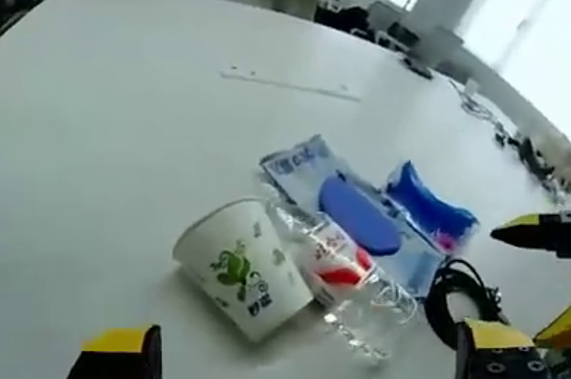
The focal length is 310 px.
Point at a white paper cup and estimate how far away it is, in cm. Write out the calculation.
Location: (231, 253)
Opposite edges: (208, 216), (286, 319)
Apparent size = sqrt((286 - 208)^2 + (319 - 216)^2) = 129 px
Actual size: about 8.0 cm
Distance = focal length * actual size / apparent size = 310 * 8.0 / 129 = 19.2 cm
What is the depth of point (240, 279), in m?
0.180
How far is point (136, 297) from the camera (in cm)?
19.1
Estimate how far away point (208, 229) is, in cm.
18.7
